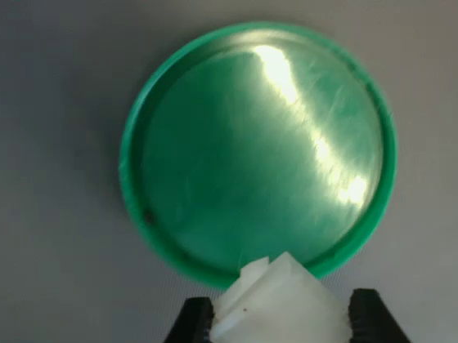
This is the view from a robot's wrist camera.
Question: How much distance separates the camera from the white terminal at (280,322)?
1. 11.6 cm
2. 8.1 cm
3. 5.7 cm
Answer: 1

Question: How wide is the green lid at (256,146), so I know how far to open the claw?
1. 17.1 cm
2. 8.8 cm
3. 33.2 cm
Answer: 2

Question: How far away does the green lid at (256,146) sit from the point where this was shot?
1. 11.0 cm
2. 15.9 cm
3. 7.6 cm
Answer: 2

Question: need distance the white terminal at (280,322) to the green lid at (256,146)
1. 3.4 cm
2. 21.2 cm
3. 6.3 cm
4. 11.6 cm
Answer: 3

